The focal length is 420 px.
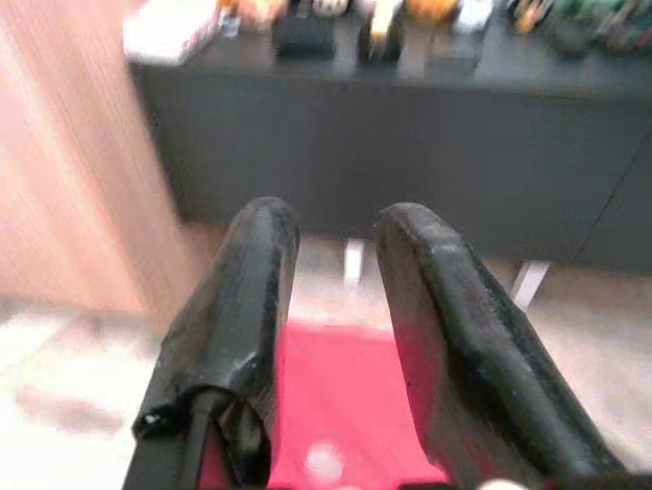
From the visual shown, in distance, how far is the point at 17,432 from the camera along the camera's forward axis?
80.6 centimetres

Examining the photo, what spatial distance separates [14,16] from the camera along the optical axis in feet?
1.560

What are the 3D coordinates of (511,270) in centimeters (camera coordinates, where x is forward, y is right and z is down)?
(106.8, 47.1, 6.2)

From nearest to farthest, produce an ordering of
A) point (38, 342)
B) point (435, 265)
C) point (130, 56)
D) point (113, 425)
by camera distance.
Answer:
point (435, 265)
point (130, 56)
point (113, 425)
point (38, 342)

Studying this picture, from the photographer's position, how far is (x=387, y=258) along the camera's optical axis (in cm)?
9.1

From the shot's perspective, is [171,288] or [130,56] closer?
[130,56]

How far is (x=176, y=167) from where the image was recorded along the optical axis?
2.585 ft

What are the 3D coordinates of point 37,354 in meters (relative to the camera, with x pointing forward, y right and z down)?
(0.919, -0.642, 0.243)

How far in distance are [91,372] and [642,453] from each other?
1.092 meters

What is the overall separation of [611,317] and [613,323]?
1.7cm

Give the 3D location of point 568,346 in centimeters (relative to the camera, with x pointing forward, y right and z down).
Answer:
(92.4, 53.0, 22.1)

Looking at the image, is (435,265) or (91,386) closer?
(435,265)

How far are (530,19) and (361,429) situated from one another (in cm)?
76.6

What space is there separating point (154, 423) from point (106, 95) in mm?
694

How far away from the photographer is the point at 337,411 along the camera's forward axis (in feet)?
1.213

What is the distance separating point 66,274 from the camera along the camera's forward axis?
80.9 cm

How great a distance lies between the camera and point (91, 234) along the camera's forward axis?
0.701m

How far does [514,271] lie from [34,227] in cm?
105.1

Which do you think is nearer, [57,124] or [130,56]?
[57,124]

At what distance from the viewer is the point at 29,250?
0.774 metres

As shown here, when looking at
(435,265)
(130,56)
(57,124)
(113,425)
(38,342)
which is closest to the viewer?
(435,265)

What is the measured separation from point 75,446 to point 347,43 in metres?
0.888

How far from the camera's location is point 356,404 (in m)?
0.373
